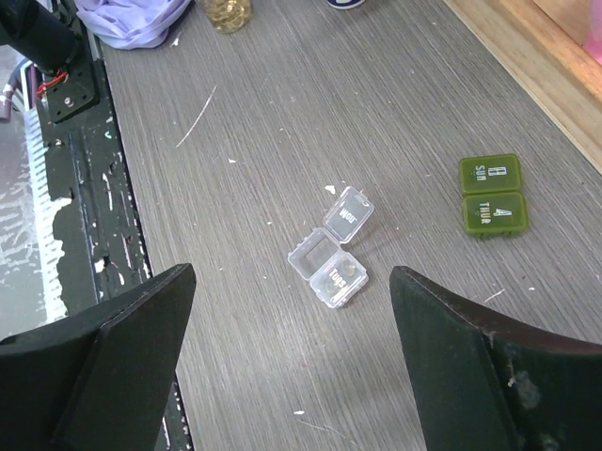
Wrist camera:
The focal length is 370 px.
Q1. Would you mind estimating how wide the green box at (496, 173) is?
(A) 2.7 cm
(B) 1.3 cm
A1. A

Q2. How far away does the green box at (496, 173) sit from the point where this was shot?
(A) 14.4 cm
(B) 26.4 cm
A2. B

